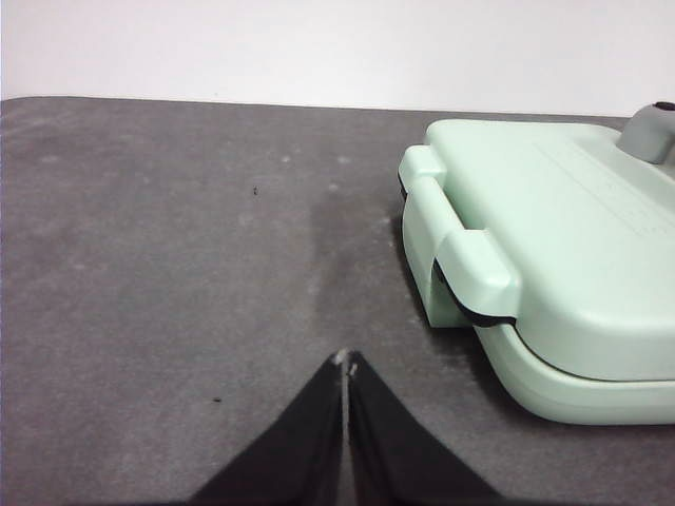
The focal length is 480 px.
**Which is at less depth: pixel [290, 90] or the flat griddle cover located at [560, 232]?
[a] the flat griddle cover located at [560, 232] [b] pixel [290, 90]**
a

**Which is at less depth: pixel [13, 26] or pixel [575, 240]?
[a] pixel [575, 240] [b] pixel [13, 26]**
a

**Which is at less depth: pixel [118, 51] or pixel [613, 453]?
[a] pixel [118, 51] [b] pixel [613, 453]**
b

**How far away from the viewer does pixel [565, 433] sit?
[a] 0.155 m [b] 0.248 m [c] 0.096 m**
b

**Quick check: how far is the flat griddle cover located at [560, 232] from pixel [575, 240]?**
0.009 m

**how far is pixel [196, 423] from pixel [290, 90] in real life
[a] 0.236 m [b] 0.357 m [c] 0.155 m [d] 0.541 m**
d

